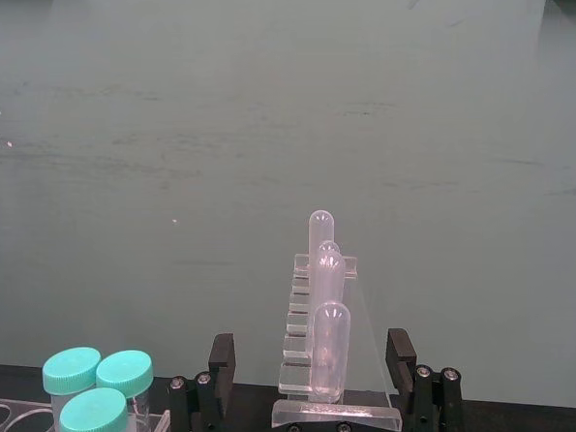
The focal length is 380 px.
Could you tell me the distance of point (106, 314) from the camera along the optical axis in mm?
829

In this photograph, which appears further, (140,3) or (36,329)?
(36,329)

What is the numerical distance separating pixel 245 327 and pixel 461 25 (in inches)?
27.43

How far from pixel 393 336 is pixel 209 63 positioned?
625 mm

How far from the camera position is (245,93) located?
667mm

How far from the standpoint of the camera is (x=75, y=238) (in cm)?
77.9

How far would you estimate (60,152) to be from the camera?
0.731 metres

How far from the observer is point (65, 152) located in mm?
730

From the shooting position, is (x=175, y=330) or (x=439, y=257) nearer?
(x=439, y=257)

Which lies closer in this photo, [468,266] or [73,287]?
[468,266]

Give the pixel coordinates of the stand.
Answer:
[296,377]

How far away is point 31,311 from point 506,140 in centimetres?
101.7

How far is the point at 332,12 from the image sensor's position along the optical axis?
2.023 feet

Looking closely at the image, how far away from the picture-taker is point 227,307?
805 millimetres

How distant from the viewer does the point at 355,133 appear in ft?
2.189

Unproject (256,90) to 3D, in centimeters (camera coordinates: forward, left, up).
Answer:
(66.3, 5.5, 21.9)

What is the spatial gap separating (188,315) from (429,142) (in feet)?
1.945

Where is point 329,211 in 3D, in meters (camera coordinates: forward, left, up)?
(0.719, -0.079, 0.008)
